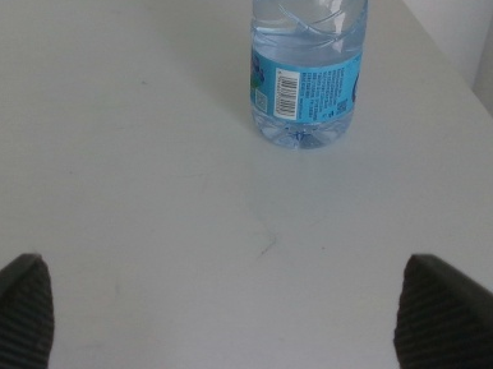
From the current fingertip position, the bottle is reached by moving 53 mm right, 21 mm up and 215 mm forward.
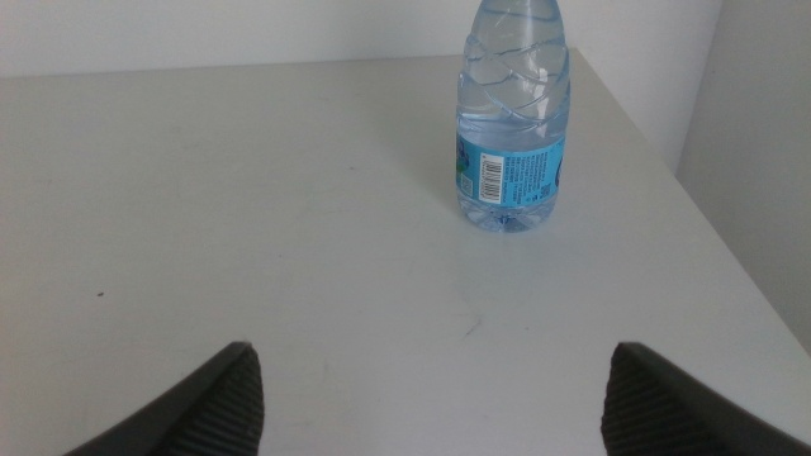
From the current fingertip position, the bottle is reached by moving 51 mm right, 40 mm up and 217 mm forward.
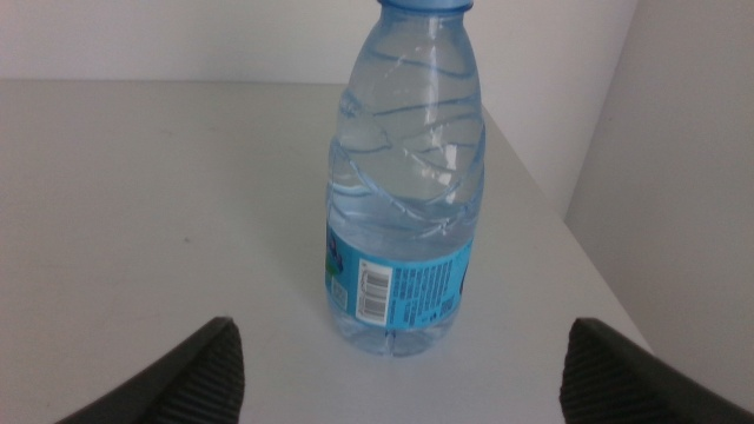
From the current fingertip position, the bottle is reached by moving 9 mm right, 54 mm up and 92 mm forward.
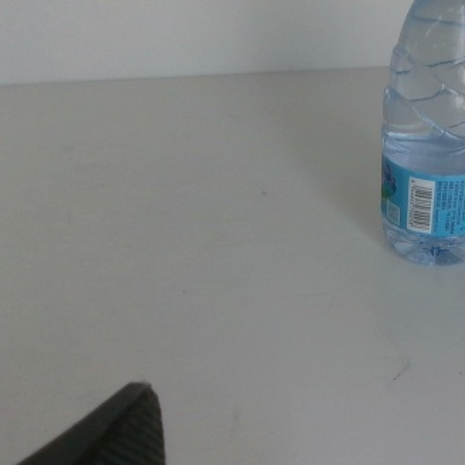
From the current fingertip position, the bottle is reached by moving 52 mm right, 38 mm up and 217 mm forward.
